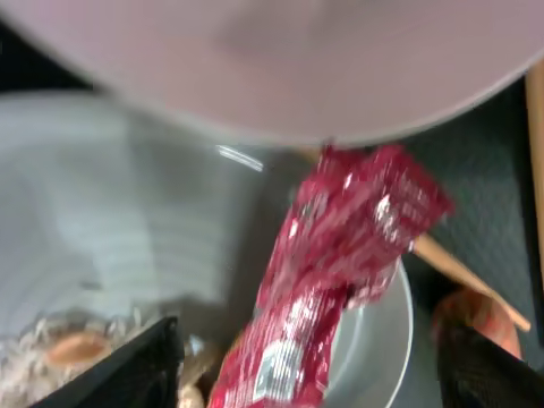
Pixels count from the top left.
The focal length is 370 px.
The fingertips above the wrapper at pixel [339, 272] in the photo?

No.

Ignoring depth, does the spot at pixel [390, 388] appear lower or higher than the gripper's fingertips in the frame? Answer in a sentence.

In the frame, the spot at pixel [390, 388] appears lower than the gripper's fingertips.

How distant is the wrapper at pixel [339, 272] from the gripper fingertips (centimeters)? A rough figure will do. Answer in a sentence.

The gap from the gripper tips to the wrapper at pixel [339, 272] is around 2 cm.

